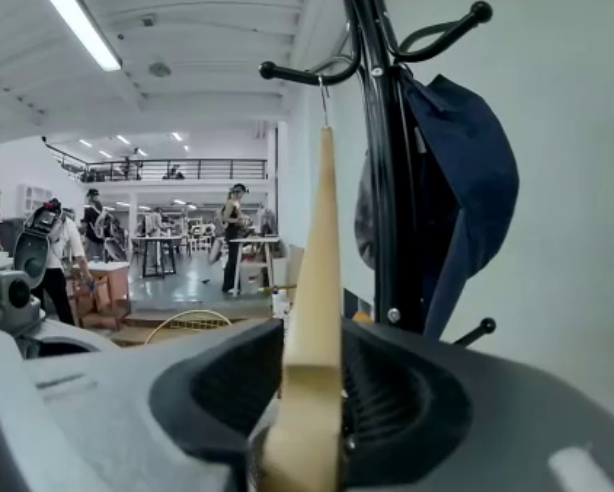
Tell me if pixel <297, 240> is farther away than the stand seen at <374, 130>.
Yes.

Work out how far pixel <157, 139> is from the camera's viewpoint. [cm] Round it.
Around 332 cm.

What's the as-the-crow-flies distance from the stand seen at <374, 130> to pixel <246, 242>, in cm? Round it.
About 290 cm.

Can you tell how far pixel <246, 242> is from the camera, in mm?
Depth: 2955 mm.

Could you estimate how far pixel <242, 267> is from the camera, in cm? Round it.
About 288 cm from the camera.

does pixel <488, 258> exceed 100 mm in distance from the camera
Yes.

